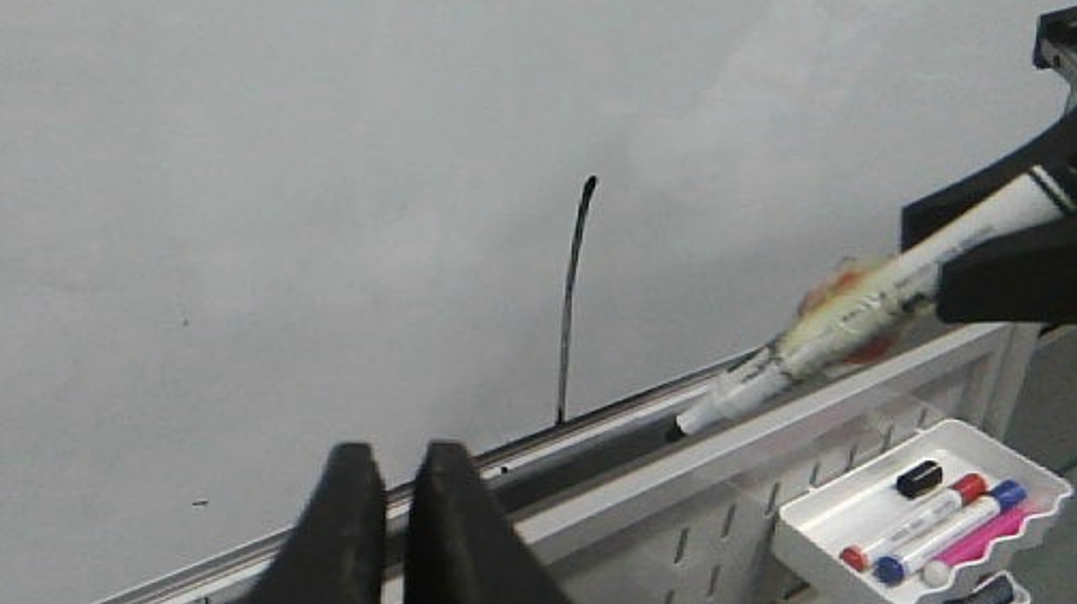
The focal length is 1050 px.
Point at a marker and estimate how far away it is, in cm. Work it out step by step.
Position in the image: (1043, 195)
Opposite edges: (865, 278), (895, 325)
Apparent size = √((895 − 865)² + (325 − 278)²) = 56 px
Physical size ≈ 1.5 cm
Distance from the camera = focal length × physical size / apparent size = 1050 × 1.5 / 56 = 28.1 cm
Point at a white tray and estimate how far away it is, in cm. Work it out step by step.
Position in the image: (838, 517)
Opposite edges: (878, 458), (970, 587)
Apparent size = √((970 − 878)² + (587 − 458)²) = 158 px
Physical size ≈ 9.6 cm
Distance from the camera = focal length × physical size / apparent size = 1050 × 9.6 / 158 = 63.8 cm
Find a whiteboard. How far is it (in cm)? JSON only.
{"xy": [172, 95], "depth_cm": 29.2}
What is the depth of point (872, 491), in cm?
67.1
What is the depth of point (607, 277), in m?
0.43
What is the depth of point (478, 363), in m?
0.41
